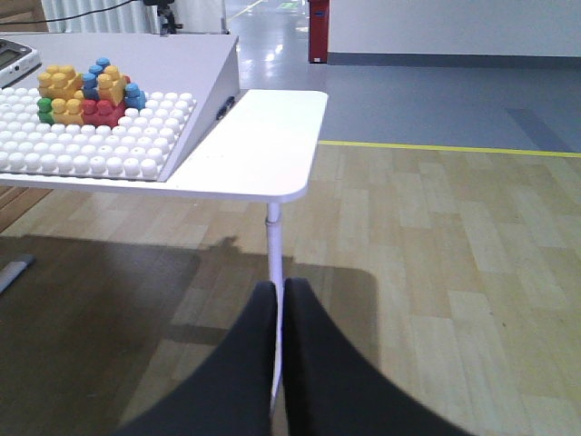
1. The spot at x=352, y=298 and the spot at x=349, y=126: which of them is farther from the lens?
spot at x=349, y=126
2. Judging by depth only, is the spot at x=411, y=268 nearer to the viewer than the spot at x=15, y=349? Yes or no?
no
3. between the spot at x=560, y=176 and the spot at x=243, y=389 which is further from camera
spot at x=560, y=176
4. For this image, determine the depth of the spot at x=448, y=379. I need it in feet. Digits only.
3.9
